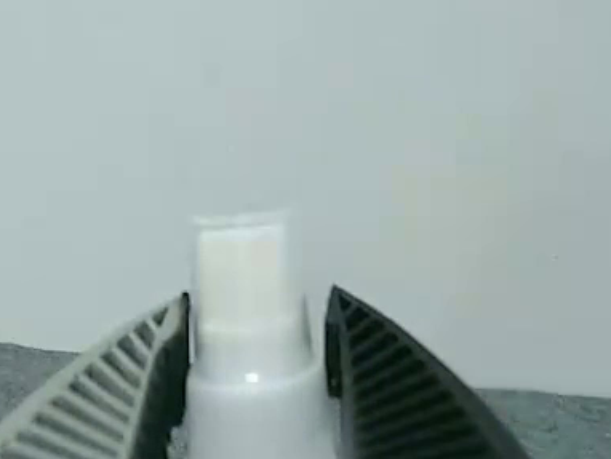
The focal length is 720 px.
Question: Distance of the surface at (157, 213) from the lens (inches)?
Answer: 20.5

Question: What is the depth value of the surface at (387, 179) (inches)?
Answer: 20.3

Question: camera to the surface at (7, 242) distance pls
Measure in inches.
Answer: 20.7

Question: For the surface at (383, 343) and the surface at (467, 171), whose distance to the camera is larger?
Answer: surface at (467, 171)

